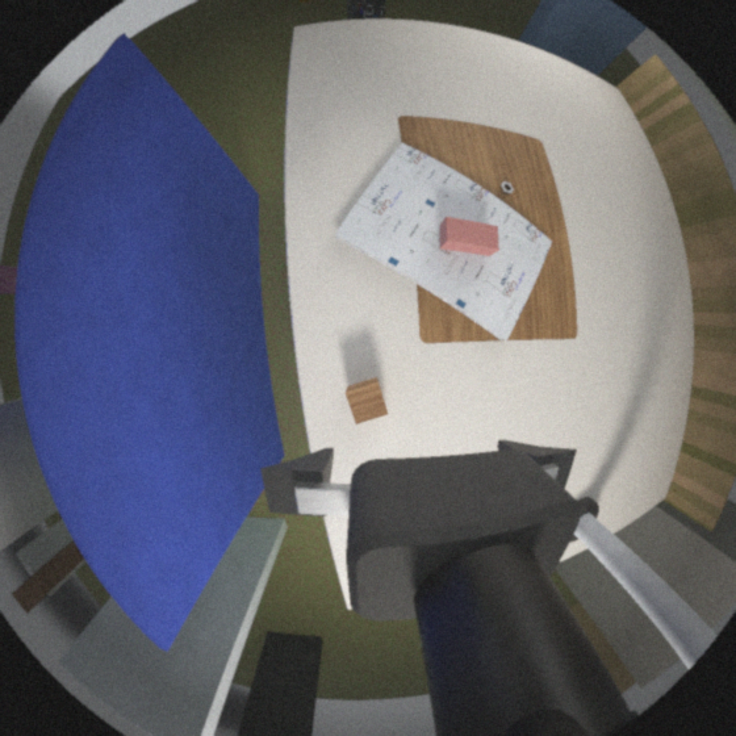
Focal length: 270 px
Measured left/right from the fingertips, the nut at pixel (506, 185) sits 15 cm to the right.
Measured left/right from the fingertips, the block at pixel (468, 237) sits 7 cm to the right.
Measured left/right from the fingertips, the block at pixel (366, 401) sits 3 cm to the left.
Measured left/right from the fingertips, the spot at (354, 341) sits 5 cm to the left.
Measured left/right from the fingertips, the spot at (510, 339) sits 14 cm to the right.
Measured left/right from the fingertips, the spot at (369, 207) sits 3 cm to the left.
